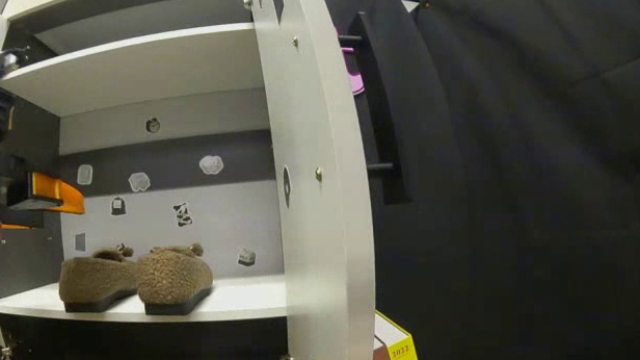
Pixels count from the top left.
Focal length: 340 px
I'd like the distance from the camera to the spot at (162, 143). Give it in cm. 63.8 centimetres
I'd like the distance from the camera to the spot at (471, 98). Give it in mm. 874 millimetres
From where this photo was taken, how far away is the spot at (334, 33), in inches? 6.4 inches
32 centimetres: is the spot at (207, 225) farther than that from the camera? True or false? true
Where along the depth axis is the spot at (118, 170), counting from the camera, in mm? 608 millimetres
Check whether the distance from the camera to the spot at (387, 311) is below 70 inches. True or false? true
